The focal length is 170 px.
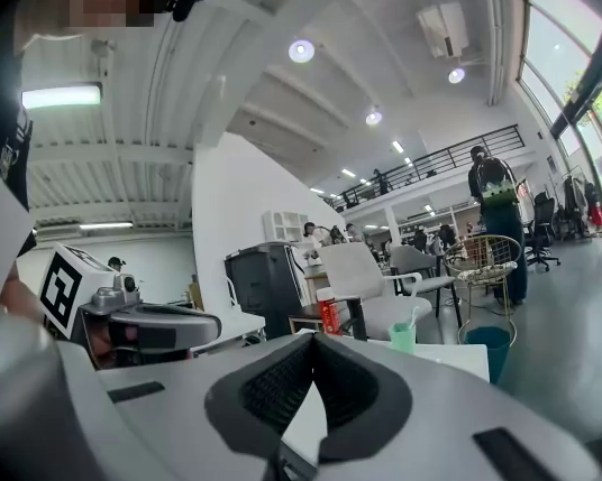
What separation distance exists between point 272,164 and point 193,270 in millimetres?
3155

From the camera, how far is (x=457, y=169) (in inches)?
147.86

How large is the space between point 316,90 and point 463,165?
5071 millimetres

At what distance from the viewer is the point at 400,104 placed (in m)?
4.59

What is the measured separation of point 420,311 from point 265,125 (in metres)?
6.40

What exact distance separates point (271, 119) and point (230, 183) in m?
3.65

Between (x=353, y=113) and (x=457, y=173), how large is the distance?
13.454ft

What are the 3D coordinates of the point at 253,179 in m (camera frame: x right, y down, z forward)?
(-0.905, -1.140, 3.085)

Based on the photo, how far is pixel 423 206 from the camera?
18.825ft

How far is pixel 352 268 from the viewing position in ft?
3.76

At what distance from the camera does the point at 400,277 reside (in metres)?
1.05

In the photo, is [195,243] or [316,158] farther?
[316,158]

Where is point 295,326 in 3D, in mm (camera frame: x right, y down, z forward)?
(-49, 691, 1266)

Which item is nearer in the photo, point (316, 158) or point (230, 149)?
point (230, 149)

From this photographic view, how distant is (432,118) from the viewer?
13.354ft

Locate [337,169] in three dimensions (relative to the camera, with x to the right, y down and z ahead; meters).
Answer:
(1.486, -2.974, 6.711)

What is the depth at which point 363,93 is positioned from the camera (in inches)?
170.76

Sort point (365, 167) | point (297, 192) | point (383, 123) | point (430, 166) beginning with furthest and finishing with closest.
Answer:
point (365, 167), point (383, 123), point (430, 166), point (297, 192)

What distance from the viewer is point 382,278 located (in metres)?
1.16

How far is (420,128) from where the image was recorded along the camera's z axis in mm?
4482

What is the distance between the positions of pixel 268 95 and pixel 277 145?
6.751 feet

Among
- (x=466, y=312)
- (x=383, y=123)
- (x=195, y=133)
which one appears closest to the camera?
(x=466, y=312)
